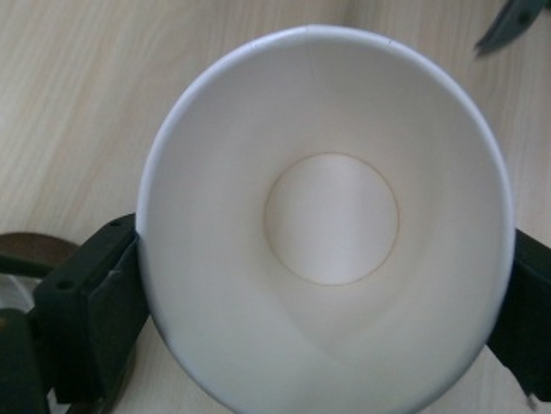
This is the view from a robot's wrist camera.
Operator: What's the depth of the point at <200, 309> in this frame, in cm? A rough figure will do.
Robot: Around 8 cm.
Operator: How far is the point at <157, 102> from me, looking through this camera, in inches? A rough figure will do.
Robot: The depth is 8 in.
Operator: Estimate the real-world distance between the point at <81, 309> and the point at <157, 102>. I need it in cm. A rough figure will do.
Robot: I'd say 17 cm.
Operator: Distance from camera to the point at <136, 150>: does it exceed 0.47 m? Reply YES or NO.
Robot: NO
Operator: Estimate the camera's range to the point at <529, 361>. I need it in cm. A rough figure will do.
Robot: About 7 cm.
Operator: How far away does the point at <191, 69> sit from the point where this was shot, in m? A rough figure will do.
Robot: It's about 0.21 m away.
